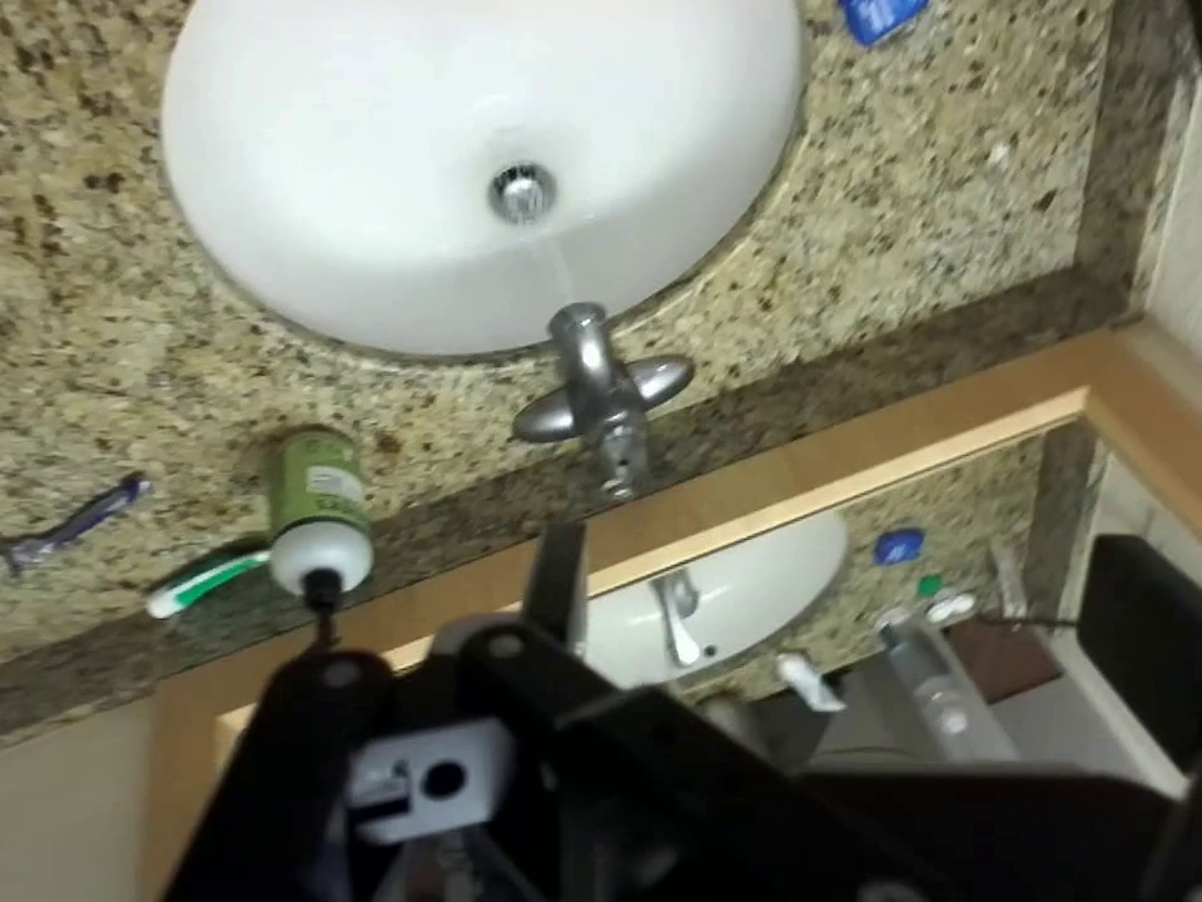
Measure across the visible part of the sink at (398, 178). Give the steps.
Real size ≈ 39.7 cm
Opposite edges: (168, 178), (771, 178)
Size in pixels = 771 - 168 = 603 px
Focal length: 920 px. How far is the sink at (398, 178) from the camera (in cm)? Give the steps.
Distance = focal length · real size / size in pixels = 920 · 39.7 / 603 = 60.6 cm
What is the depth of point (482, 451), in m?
0.776
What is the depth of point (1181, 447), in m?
0.683
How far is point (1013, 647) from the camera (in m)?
1.233
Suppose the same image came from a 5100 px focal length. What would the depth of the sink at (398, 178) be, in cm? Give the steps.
Distance = focal length · real size / size in pixels = 5100 · 39.7 / 603 = 335.8 cm
